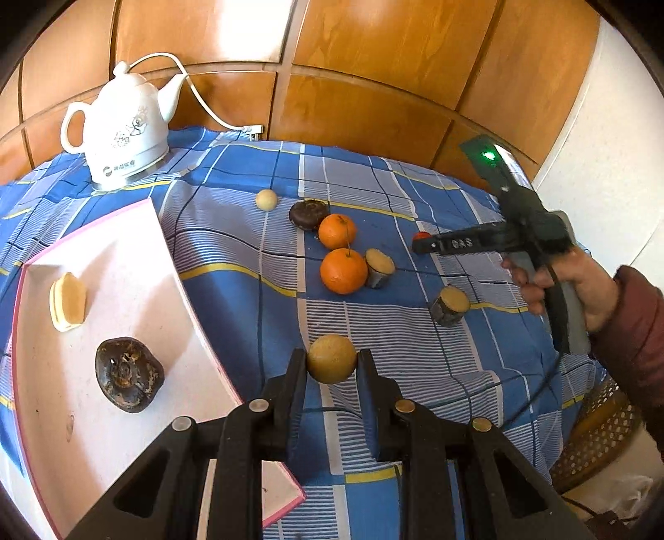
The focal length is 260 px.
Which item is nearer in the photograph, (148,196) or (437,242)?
(437,242)

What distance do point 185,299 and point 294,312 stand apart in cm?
8.7

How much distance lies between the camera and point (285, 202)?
0.303 metres

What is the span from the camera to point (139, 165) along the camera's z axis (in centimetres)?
26.5

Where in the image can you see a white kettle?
(124, 133)

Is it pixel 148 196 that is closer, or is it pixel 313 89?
pixel 148 196

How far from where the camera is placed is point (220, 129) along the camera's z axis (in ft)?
1.352

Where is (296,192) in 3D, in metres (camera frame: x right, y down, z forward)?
(-0.045, -0.130, 0.321)

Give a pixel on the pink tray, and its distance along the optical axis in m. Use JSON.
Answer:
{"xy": [131, 277], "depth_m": 0.180}

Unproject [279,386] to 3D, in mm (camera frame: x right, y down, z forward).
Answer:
(-18, 34, 84)

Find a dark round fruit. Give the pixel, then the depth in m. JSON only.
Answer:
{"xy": [308, 214], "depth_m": 0.266}

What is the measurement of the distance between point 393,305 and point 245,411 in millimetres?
193

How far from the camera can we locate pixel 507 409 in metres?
0.175

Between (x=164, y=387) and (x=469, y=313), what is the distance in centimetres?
29.8

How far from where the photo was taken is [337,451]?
13.2 cm

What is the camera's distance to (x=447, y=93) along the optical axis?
384 millimetres

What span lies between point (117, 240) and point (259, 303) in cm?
18.8

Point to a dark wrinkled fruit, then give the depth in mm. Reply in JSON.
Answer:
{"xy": [128, 380], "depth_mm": 111}

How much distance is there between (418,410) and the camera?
0.070 metres

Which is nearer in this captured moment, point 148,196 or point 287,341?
point 287,341

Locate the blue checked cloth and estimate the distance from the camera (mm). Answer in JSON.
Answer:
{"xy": [257, 299], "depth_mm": 181}

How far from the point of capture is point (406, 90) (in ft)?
1.262

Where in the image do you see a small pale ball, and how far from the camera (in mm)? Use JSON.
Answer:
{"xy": [265, 199], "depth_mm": 271}
